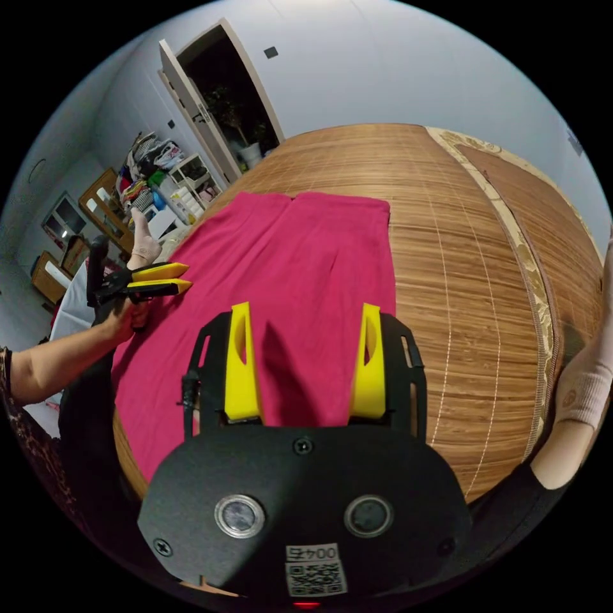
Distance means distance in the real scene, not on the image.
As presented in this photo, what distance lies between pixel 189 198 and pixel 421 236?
306.6 centimetres

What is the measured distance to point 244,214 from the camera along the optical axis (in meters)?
0.424

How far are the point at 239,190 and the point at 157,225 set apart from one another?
8.359 ft

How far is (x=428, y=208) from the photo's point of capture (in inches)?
10.73

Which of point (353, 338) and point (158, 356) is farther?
point (158, 356)

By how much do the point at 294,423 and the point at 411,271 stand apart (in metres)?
0.257

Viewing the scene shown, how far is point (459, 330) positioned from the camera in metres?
0.173

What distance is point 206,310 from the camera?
0.310 meters

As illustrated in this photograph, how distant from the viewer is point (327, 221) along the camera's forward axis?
0.312 m

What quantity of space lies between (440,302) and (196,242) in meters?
0.584

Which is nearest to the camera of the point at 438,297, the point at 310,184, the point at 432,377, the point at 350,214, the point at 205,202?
the point at 432,377

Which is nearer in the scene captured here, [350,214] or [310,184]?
[350,214]

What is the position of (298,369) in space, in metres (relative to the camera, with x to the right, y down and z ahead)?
(-0.006, 0.071, 0.213)

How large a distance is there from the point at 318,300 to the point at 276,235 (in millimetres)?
185

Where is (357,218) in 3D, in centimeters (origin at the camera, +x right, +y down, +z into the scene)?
(9.8, -16.9, 28.9)

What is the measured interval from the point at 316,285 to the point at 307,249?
0.078m

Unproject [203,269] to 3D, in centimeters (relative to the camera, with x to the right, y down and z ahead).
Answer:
(-23.4, -9.8, 37.3)

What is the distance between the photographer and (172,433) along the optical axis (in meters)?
0.218

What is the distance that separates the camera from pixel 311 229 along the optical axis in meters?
0.317

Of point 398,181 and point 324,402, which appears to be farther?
point 398,181

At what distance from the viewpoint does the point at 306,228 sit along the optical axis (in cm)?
32.3

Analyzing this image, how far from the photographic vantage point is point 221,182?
2267 mm

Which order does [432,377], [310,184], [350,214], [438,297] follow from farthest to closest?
[310,184] > [350,214] > [438,297] > [432,377]
